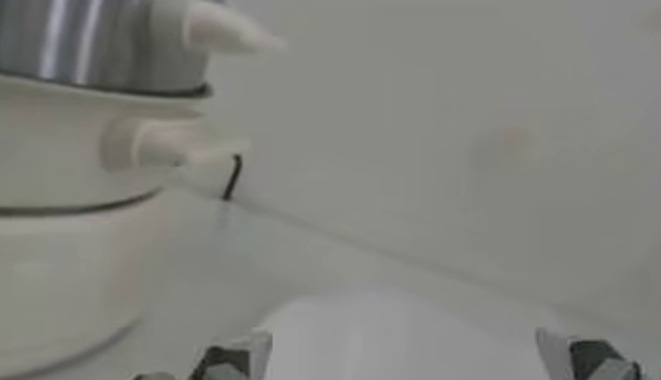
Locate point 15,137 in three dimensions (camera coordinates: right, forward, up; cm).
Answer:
(-12.6, 27.7, 2.1)

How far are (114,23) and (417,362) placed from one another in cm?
29.2

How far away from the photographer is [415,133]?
68.4cm

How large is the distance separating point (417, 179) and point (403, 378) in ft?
0.97

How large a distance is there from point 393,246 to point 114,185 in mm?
422

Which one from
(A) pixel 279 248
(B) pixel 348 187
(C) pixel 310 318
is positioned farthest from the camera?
(B) pixel 348 187

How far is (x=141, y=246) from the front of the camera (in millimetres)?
360

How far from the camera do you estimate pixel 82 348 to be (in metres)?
0.35

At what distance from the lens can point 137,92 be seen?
31.1 cm

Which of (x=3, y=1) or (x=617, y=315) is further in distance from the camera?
(x=617, y=315)

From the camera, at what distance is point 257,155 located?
27.92 inches

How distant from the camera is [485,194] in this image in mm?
684

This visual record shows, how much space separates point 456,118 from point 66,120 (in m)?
0.46

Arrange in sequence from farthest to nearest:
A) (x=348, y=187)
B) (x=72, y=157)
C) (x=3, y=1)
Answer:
(x=348, y=187), (x=72, y=157), (x=3, y=1)

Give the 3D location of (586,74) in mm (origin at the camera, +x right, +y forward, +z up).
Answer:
(256, 652, 115)

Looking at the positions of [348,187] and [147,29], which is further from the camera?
[348,187]

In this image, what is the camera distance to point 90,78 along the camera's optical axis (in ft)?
0.95

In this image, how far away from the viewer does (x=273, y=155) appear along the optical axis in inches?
27.84

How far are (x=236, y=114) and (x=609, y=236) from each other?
406mm

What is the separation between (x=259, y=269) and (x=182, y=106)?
0.24m

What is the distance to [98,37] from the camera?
290 mm

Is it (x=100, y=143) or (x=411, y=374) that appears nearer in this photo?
(x=100, y=143)

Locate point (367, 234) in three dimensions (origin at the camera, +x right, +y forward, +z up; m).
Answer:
(0.040, 0.705, -0.047)
